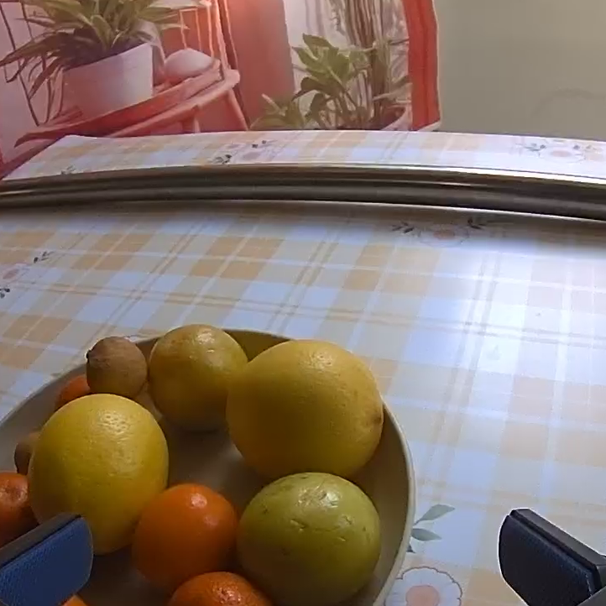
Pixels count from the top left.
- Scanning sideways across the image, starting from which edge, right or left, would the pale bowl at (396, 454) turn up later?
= left
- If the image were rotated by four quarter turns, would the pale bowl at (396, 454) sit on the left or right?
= right
